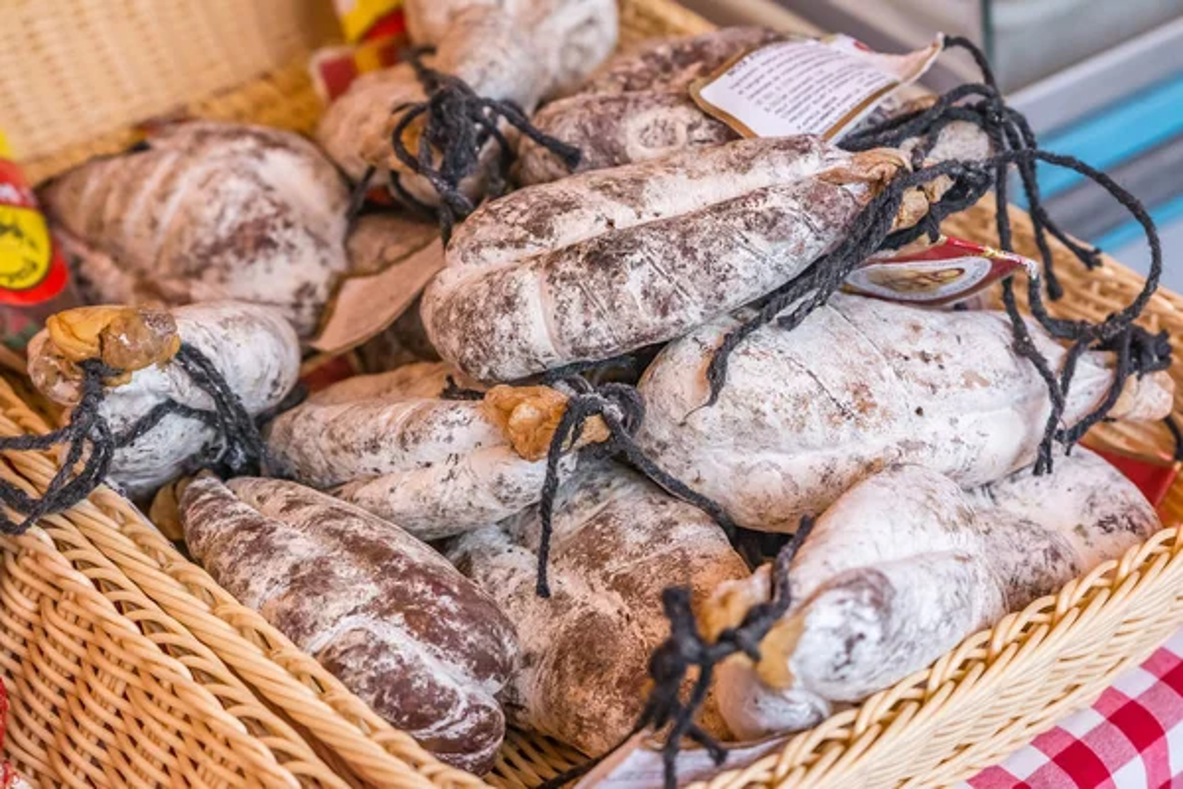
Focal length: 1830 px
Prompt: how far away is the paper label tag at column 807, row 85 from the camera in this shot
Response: ~71.6 centimetres

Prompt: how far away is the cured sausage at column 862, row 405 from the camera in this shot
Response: ~63.2 centimetres

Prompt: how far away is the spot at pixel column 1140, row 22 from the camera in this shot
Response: ~85.3 centimetres

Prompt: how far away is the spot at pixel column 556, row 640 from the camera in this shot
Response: ~63.2 centimetres

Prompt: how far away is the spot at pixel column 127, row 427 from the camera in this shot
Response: ~64.1 centimetres

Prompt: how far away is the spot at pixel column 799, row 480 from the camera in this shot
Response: ~63.2 centimetres

